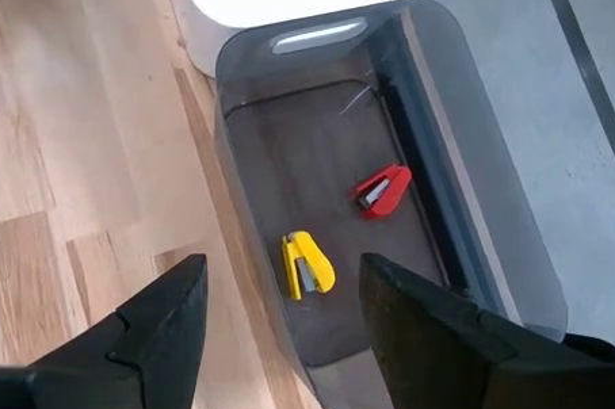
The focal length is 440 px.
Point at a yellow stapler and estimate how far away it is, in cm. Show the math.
Location: (310, 271)
Edges: (303, 231), (313, 290)
Size in pixels = sqrt((313 - 303)^2 + (290 - 231)^2) = 60 px
True size: about 3.5 cm
Depth = focal length * true size / size in pixels = 440 * 3.5 / 60 = 25.7 cm
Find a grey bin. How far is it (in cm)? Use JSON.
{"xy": [358, 99], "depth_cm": 30.5}
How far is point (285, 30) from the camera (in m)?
0.224
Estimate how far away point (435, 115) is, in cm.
28.2
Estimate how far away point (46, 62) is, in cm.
27.0
